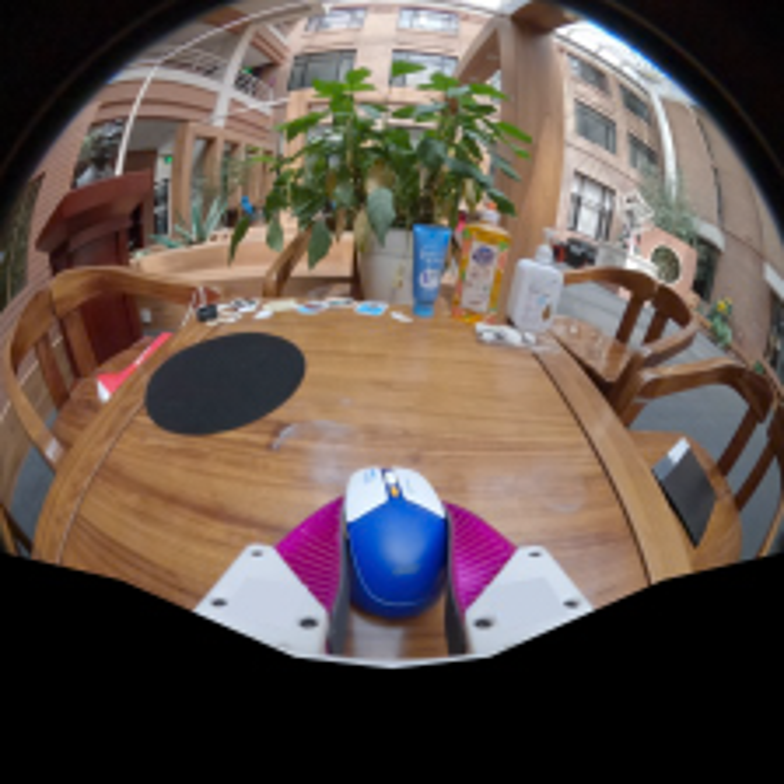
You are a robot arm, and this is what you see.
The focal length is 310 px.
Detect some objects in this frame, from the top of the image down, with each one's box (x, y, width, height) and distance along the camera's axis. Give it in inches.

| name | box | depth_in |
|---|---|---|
| yellow liquid bottle | [452, 210, 59, 112] | 17.6 |
| blue tube | [413, 224, 39, 94] | 18.0 |
| wooden chair | [262, 228, 102, 73] | 31.6 |
| white pump bottle | [508, 231, 56, 101] | 18.5 |
| wooden chair | [553, 266, 147, 144] | 34.6 |
| black round mouse pad | [147, 332, 157, 102] | 12.5 |

